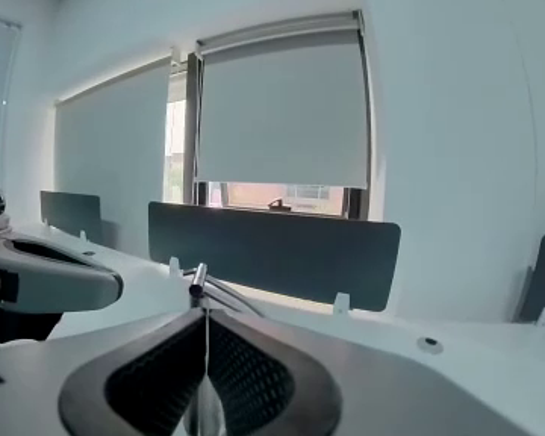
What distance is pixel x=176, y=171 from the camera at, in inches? 41.0
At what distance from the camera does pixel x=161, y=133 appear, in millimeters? 959
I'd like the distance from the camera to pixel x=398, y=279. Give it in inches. 25.5
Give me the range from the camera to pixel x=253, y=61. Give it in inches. 34.0
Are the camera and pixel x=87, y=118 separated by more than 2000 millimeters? no
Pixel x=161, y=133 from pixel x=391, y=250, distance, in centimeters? 102.8
